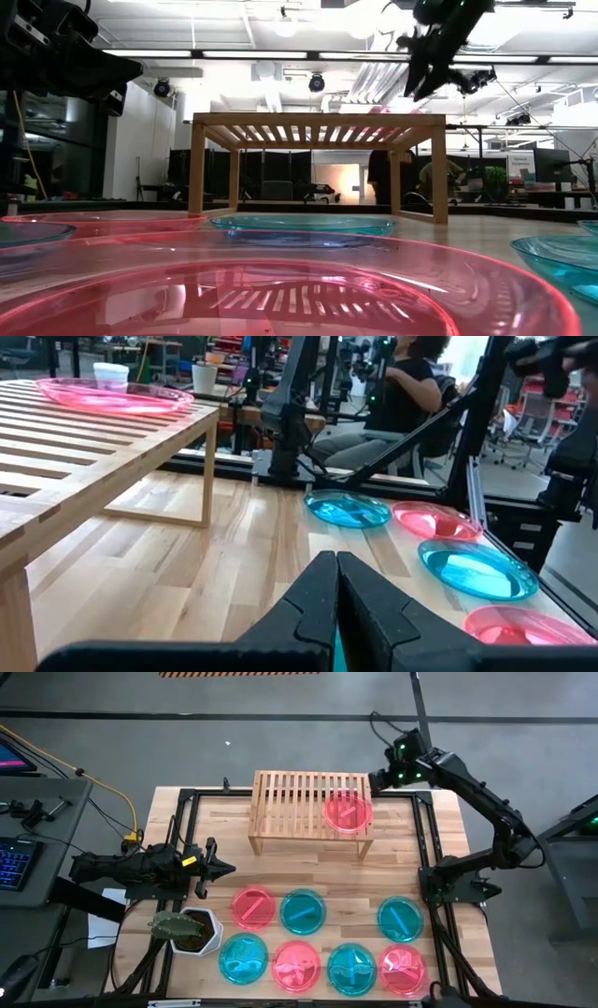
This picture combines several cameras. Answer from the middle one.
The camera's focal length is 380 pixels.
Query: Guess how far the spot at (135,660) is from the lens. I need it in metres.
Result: 0.034 metres
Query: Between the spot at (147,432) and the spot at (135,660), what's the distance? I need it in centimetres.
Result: 33.0 centimetres
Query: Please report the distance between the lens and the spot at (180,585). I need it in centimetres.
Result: 41.3 centimetres
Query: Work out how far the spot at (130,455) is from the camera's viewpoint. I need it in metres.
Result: 0.264 metres
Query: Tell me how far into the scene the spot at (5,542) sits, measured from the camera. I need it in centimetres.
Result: 14.8 centimetres
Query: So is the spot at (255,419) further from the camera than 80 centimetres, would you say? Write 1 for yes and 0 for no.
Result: 1
